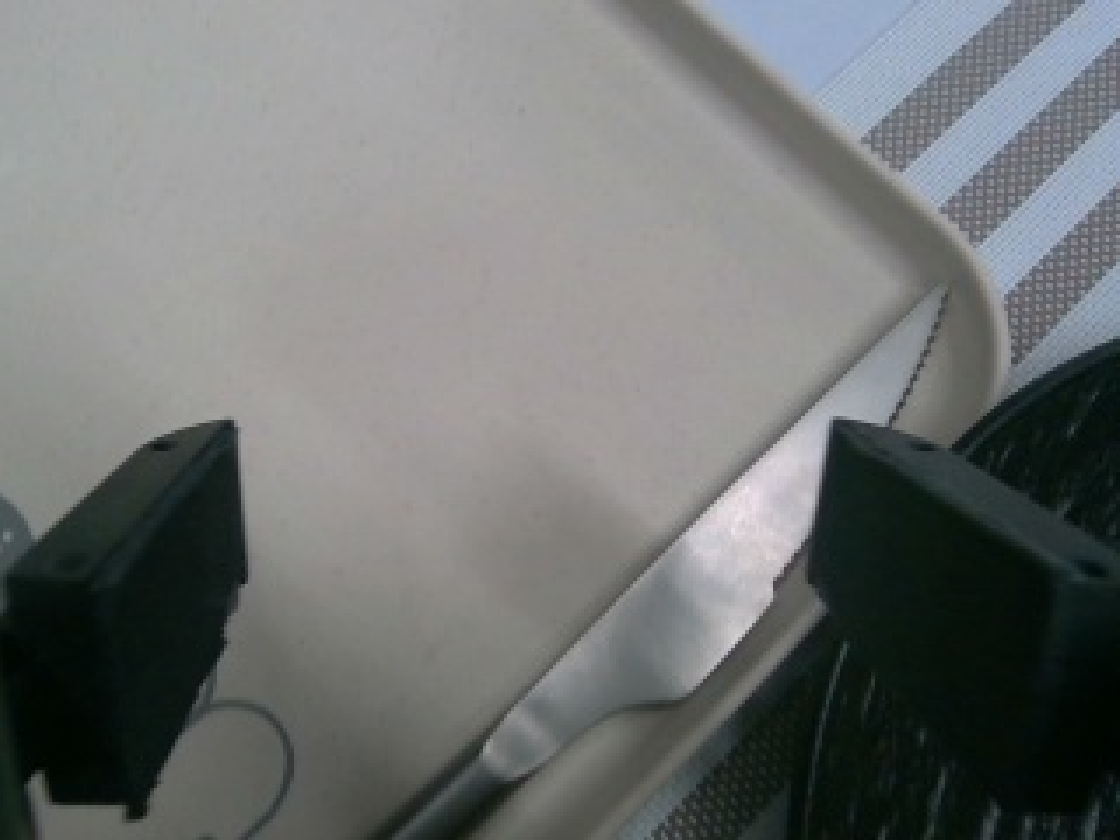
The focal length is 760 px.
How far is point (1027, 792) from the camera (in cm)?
6.5
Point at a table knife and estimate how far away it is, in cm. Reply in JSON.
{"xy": [670, 631], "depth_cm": 14.3}
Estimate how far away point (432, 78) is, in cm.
17.0
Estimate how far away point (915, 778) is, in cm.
12.5
